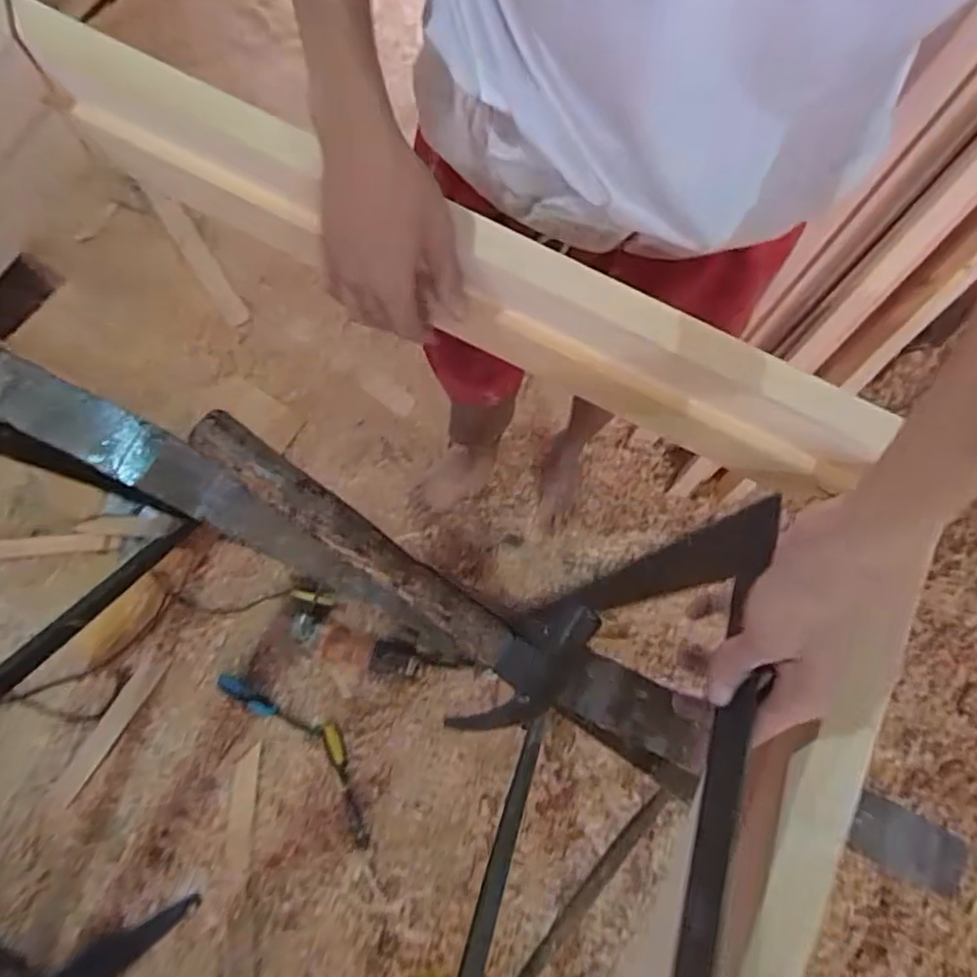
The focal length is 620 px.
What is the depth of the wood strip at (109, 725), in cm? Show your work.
Edges: (159, 661), (55, 803)
Actual span ≈ 34.1 cm
Span in pixels = sqrt((159 - 55)^2 + (803 - 661)^2) = 176 px
Distance from the camera = focal length * actual span / span in pixels = 620 * 34.1 / 176 = 120.1 cm
